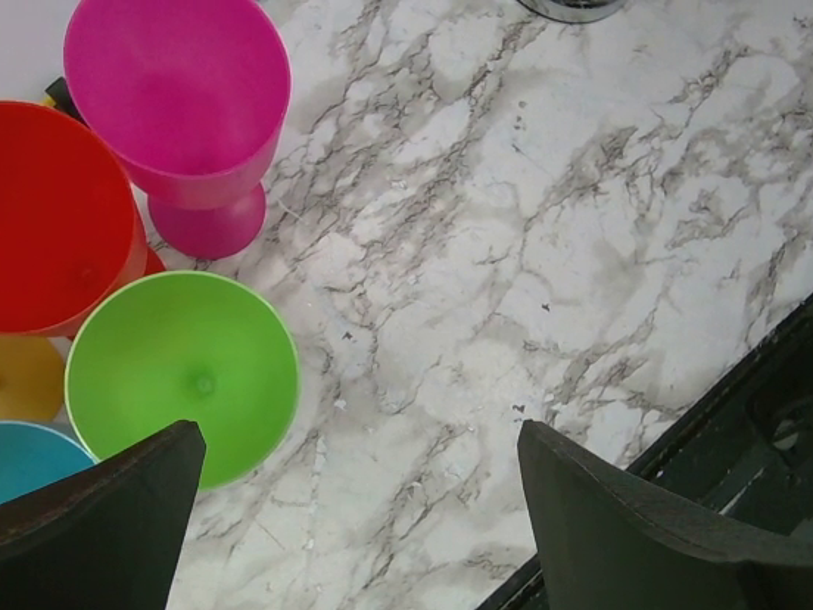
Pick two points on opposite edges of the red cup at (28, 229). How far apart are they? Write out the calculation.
Real size ≈ 8.6 cm
Endpoints: (28, 103), (28, 333)
Size in pixels = 333 − 103 = 230 px
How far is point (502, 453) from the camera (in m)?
0.421
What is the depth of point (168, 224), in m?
0.368
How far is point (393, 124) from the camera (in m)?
0.414
